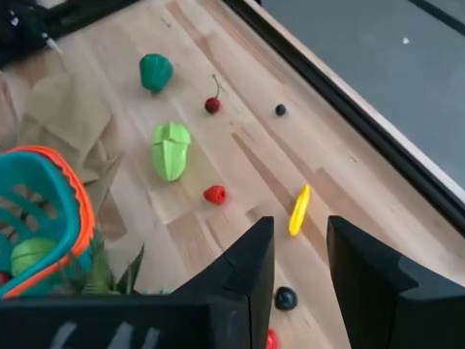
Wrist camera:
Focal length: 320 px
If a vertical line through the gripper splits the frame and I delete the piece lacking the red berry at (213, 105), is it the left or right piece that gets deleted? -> right
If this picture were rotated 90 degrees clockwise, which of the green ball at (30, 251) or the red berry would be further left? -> the green ball
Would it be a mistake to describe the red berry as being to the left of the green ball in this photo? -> yes
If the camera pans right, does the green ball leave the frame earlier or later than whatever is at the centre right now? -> earlier
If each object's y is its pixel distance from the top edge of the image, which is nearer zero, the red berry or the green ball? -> the red berry
